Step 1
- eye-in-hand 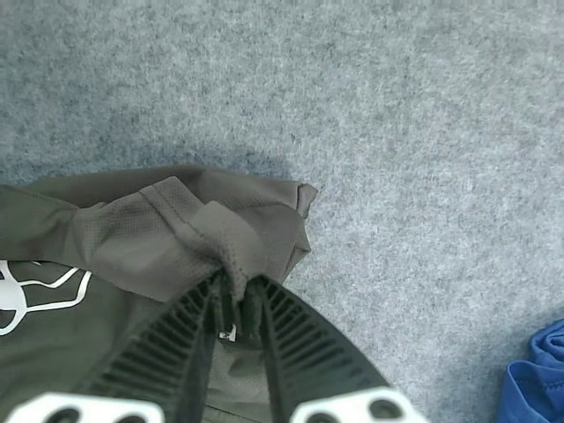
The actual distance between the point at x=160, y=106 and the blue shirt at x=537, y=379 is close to 27.2 cm.
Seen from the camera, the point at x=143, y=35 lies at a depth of 23.1 cm.
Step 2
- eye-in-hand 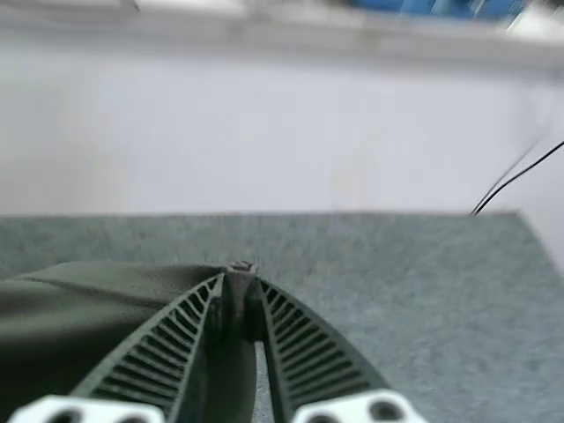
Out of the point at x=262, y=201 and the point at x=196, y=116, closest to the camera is the point at x=196, y=116.
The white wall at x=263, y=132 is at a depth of 47.6 cm.
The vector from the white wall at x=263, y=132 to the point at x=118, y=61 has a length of 17.1 cm.
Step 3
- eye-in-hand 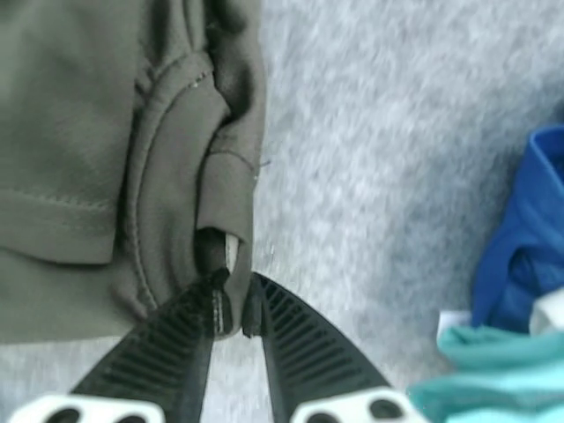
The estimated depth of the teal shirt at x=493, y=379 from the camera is 12.4 cm.
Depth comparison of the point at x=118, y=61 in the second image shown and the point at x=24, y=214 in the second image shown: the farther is the point at x=24, y=214 in the second image shown.
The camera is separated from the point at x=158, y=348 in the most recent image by 9.0 cm.
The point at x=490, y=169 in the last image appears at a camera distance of 14.9 cm.
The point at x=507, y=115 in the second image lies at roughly 50.6 cm from the camera.
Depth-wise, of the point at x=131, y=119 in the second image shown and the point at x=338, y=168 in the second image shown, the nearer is the point at x=131, y=119 in the second image shown.
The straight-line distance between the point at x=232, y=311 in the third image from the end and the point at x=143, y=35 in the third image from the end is 18.1 cm.
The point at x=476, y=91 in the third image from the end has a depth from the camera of 23.5 cm.
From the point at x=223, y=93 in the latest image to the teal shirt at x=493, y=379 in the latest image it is 12.2 cm.
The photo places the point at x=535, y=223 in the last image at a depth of 12.9 cm.
